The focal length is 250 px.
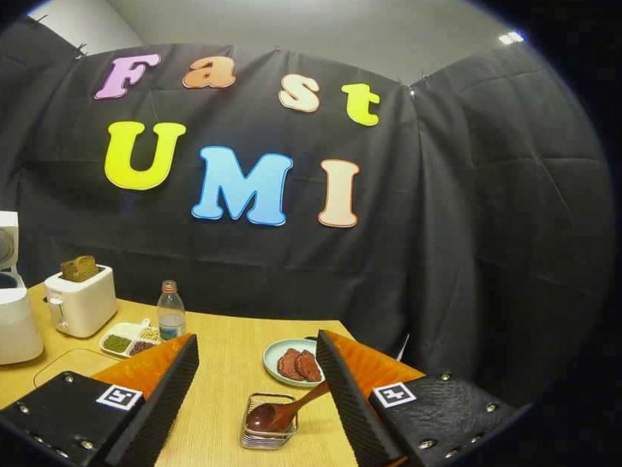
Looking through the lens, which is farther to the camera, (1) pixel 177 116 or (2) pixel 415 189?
(2) pixel 415 189

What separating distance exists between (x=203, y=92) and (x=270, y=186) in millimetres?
530

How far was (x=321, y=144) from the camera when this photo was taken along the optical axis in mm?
917

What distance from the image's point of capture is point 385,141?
1.007m

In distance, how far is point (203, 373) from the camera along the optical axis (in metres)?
0.395

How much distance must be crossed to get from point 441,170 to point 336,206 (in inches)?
19.89

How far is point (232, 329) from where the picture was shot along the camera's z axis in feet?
2.043

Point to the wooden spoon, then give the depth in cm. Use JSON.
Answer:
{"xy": [285, 412], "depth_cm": 24.7}

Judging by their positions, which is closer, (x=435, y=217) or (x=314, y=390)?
(x=314, y=390)

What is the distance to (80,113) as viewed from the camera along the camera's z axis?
0.519 meters

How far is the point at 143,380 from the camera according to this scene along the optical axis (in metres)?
0.067

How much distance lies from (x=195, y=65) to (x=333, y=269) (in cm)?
116.3

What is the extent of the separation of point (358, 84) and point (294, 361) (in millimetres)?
1295

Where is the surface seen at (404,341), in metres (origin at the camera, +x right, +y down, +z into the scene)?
(0.493, 0.586, 1.019)

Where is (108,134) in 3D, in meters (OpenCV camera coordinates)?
(-0.744, -0.448, 0.603)

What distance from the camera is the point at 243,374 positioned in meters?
0.429

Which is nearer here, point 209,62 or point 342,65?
point 209,62

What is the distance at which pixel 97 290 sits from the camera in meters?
0.398
